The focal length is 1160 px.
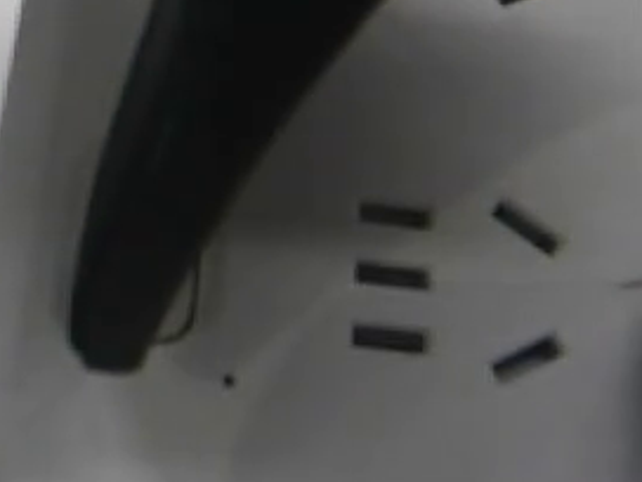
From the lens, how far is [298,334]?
109mm

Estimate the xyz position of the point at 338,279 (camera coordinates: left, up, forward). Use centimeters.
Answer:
(-0.2, -0.4, 11.1)

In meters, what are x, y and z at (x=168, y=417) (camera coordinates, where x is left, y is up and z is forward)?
(0.013, -0.015, 0.105)

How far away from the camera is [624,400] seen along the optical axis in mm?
115

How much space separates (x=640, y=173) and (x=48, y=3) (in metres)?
0.064

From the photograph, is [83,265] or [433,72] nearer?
[83,265]

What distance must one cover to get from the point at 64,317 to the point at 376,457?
0.101 ft

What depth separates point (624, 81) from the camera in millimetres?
126

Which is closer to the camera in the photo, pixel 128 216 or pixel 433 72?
pixel 128 216

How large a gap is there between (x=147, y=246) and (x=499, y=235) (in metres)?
0.043

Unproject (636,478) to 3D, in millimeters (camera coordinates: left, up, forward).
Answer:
(-30, -22, 113)

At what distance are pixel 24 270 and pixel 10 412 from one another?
13 mm

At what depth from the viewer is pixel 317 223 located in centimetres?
11.3

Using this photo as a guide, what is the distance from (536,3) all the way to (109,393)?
62 mm

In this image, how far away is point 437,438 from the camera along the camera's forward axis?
109mm

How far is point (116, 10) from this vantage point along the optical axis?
0.377 ft

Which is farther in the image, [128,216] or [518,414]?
[518,414]

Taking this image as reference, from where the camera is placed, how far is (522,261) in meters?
0.116

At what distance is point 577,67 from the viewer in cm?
12.5

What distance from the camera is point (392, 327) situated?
0.365 ft

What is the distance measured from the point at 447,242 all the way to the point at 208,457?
1.22 inches
